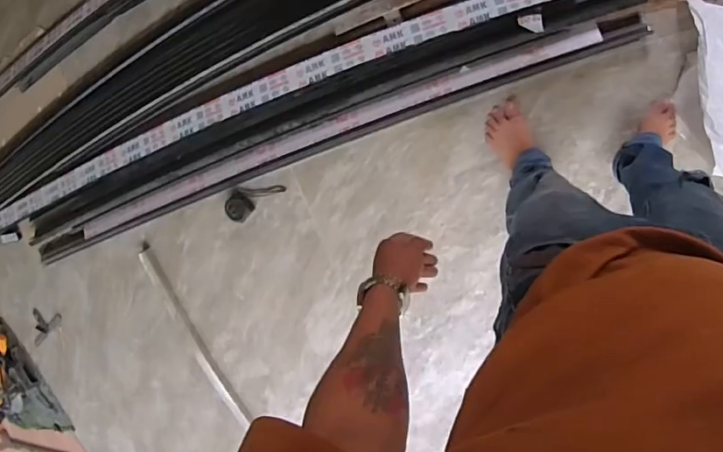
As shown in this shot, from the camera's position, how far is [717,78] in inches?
38.92

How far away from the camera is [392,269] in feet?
2.192

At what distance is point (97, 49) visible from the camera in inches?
57.82

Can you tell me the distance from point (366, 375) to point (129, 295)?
4.887 ft

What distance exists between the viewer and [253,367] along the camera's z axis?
1.732 meters

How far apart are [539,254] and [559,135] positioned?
83.4cm

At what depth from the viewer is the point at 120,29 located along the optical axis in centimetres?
143.1

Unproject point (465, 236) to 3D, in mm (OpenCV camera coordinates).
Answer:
(278, 30, 1428)

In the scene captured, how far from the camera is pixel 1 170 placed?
5.092ft

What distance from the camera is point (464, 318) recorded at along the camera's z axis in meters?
1.514

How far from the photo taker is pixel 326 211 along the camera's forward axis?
1.481 metres

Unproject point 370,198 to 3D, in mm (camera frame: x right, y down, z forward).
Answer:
(25, -73, 1445)

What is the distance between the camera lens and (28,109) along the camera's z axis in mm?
1595

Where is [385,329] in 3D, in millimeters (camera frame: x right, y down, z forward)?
(24, 114, 586)
